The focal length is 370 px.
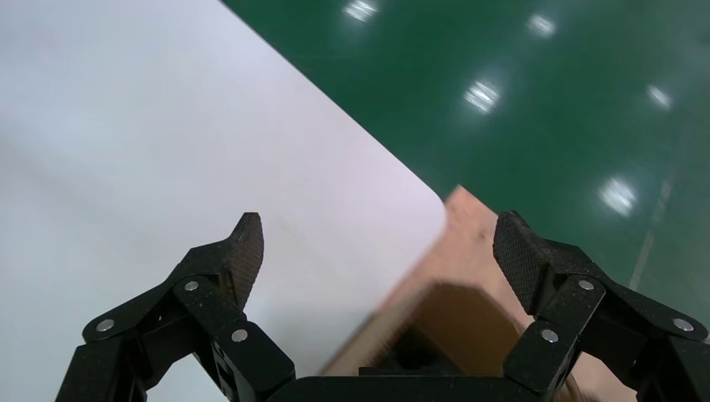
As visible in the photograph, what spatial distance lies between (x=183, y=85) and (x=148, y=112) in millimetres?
58

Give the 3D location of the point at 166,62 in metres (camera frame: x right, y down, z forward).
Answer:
(-0.262, -0.196, 0.497)

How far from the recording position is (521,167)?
49.0 cm

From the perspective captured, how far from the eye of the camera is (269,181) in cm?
44.9

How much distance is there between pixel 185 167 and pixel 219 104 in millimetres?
98

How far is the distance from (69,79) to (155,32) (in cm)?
12.8

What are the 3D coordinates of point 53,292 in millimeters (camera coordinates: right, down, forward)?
(-324, 93, 386)

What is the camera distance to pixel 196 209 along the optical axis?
43.3 centimetres

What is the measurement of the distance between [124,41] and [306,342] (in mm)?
472

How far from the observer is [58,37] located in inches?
19.26

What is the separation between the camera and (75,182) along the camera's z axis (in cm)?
42.7

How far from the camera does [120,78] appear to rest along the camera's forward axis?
480 millimetres

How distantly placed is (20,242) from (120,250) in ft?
0.338

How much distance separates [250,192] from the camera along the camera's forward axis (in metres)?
0.443

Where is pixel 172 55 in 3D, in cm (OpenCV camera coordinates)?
(-25.7, -20.7, 50.2)

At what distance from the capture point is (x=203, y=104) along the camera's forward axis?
48.1 centimetres

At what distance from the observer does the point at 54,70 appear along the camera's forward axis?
1.547 ft

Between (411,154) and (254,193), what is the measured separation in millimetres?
205
